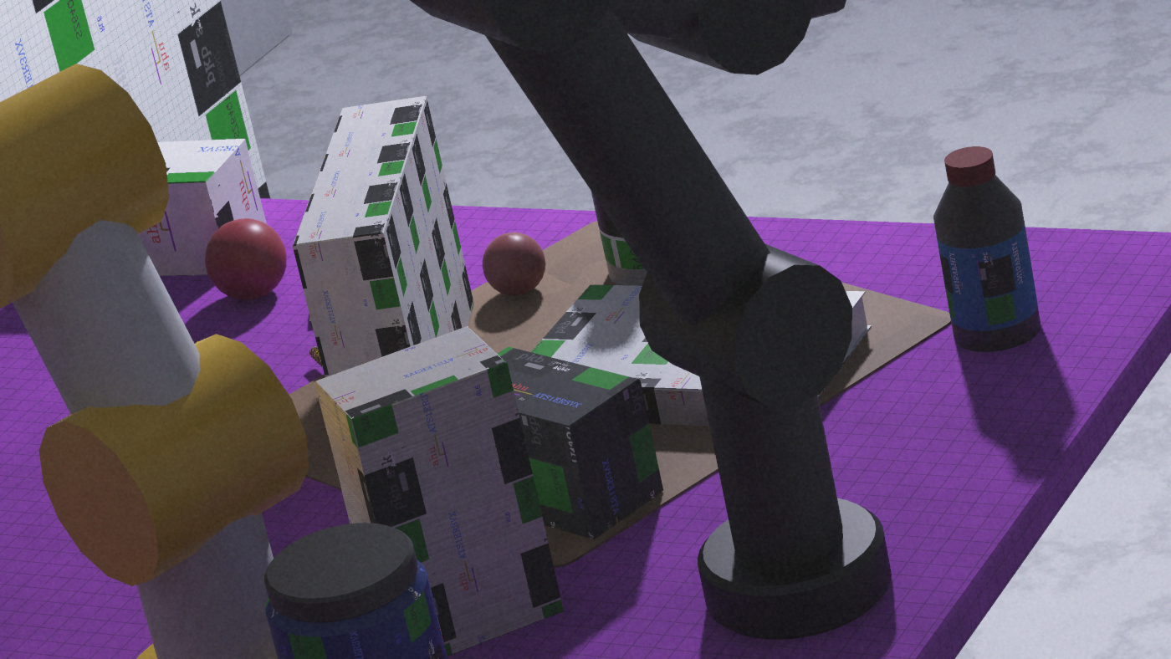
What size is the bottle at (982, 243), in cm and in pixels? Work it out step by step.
True span ≈ 13.0 cm
Opposite edges: (966, 147), (1000, 350)
Span in the image = sqrt((1000 - 966)^2 + (350 - 147)^2) = 206 px
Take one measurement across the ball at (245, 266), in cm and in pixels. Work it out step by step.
True span ≈ 5.6 cm
Opposite edges: (245, 218), (245, 299)
Span in the image = 299 - 218 = 81 px
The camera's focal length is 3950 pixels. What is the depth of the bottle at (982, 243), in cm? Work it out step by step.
Distance from the camera = focal length * true span / span in the image = 3950 * 13.0 / 206 = 249.3 cm
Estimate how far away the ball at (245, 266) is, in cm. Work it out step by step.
Distance from the camera = focal length * true span / span in the image = 3950 * 5.6 / 81 = 273.1 cm
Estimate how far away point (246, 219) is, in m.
2.74
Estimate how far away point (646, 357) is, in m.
2.49
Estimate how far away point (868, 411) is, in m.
2.43
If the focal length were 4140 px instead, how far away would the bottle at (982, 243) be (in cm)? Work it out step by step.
Distance from the camera = focal length * true span / span in the image = 4140 * 13.0 / 206 = 261.3 cm
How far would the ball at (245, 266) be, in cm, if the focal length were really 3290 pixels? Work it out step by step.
Distance from the camera = focal length * true span / span in the image = 3290 * 5.6 / 81 = 227.5 cm
